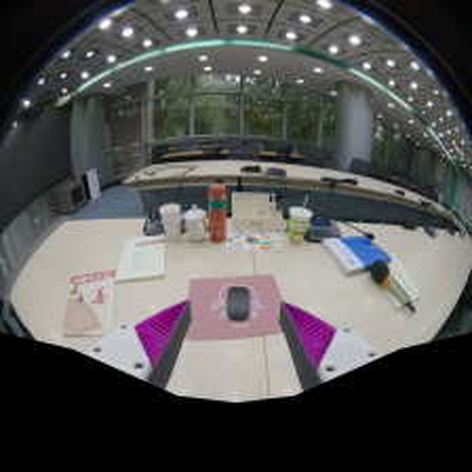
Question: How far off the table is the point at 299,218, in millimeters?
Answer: around 121 mm

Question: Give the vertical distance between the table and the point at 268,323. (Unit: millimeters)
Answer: around 0 mm

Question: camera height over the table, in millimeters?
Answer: around 407 mm

